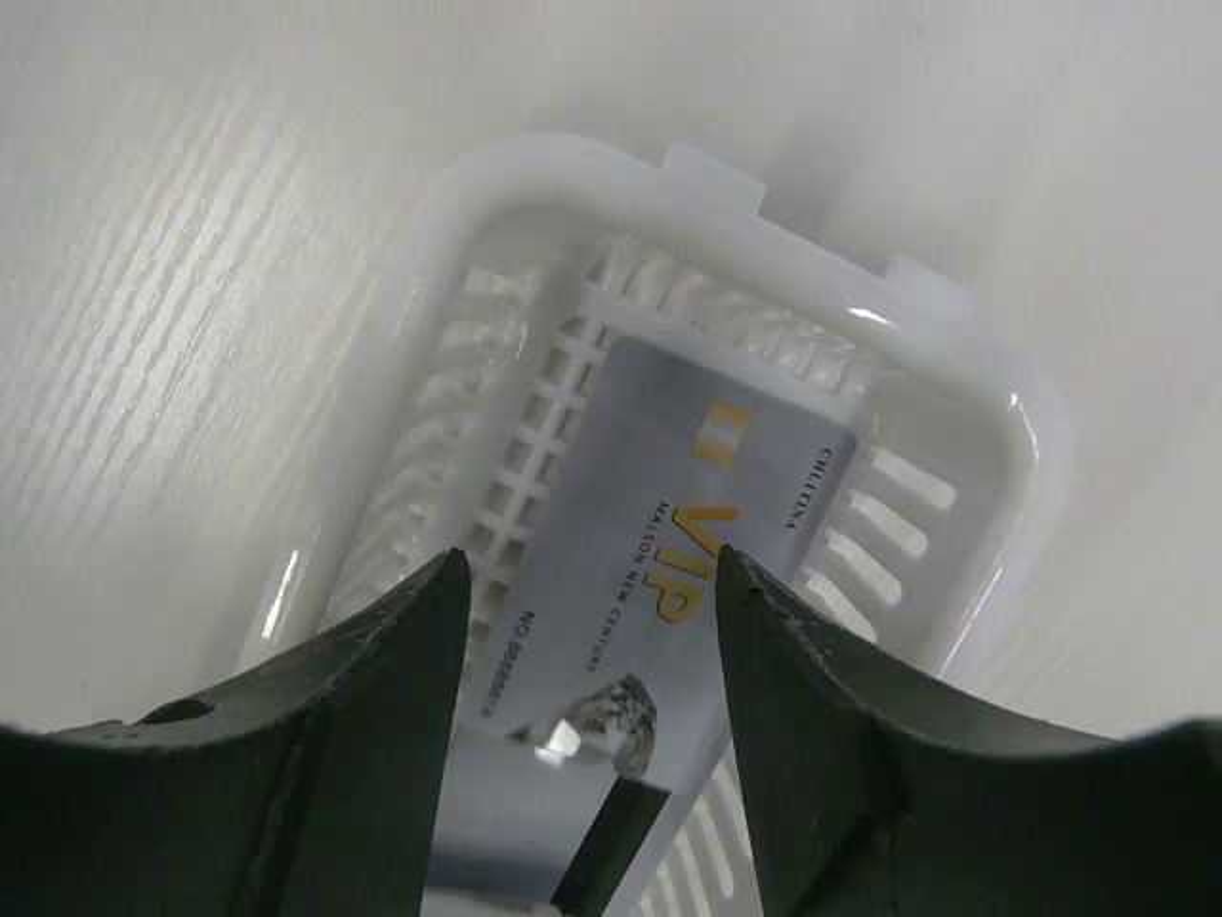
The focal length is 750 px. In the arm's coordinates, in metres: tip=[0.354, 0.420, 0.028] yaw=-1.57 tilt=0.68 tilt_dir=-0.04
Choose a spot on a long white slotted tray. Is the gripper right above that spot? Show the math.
Long white slotted tray: pixel (554, 247)
Going straight down, the gripper lands at: (592, 564)
Gap right in the picture ≈ -0.007 m
Gap up in the picture ≈ 0.062 m
Picture right, in the arm's axes = (cos(yaw), sin(yaw)) = (cos(-1.57), sin(-1.57)) = (0.001, -1.000)
Picture up, in the arm's axes = (-sin(yaw), cos(yaw)) = (1.000, 0.001)
Move = gap right × picture right + gap up × picture up = -0.007 × (0.001, -1.000) + 0.062 × (1.000, 0.001) = (0.062, 0.007) m
Target = tip + move = (0.354, 0.420) + (0.062, 0.007) = (0.416, 0.427) m
Length of the move = √(0.062² + 0.007²) = 0.062 m
Lined up (within 0.02 m)? 0.062 ≥ 0.02, so no
